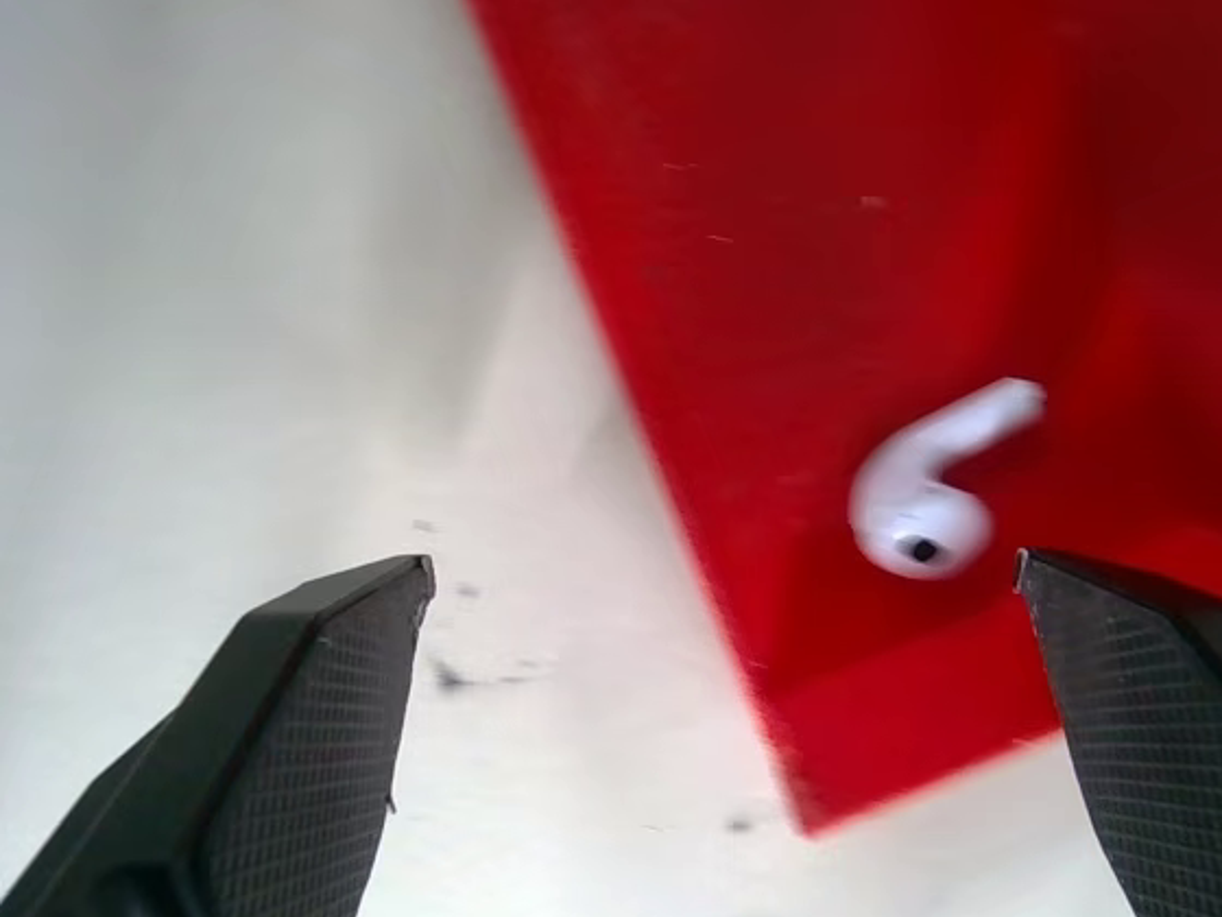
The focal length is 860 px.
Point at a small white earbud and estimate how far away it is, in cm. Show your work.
Pixel: (919, 527)
Edge pixels: (896, 574), (968, 396)
Span in the image = sqrt((968 - 896)^2 + (574 - 396)^2) = 192 px
Real span: about 3.2 cm
Distance from the camera = focal length * real span / span in the image = 860 * 3.2 / 192 = 14.3 cm
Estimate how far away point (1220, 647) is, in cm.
7.0
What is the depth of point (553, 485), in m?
0.147
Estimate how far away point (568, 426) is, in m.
0.145
